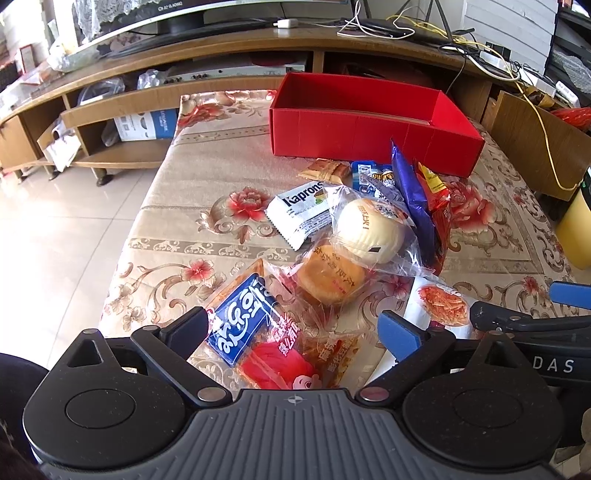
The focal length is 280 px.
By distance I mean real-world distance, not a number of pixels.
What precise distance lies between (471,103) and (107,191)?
1097 mm

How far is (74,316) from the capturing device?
0.48 meters

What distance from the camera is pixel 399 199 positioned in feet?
0.73

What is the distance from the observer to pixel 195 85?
0.46 metres

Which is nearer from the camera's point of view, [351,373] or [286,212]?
[351,373]

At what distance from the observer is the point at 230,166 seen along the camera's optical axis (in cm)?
33.2

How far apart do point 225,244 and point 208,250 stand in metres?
0.02

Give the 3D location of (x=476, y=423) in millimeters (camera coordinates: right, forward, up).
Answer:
(40, 42, -38)

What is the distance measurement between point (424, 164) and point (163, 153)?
0.60m

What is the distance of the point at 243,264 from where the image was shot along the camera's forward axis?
243mm

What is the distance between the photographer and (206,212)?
281 millimetres

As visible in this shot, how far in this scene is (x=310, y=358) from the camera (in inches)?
6.30

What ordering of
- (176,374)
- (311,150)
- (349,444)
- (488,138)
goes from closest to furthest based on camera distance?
(349,444) → (176,374) → (311,150) → (488,138)

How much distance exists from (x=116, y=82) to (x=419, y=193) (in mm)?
723

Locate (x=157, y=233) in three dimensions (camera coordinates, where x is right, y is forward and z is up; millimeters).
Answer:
(-143, 263, 16)

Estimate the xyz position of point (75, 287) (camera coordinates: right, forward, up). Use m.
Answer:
(-0.553, 0.527, -0.098)

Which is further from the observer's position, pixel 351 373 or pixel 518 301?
pixel 518 301

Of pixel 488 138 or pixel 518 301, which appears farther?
pixel 488 138

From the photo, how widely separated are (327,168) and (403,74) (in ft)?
1.37

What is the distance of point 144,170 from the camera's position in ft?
2.57

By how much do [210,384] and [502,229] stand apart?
1.185ft

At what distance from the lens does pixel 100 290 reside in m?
0.53

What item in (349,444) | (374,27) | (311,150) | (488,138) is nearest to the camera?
(349,444)
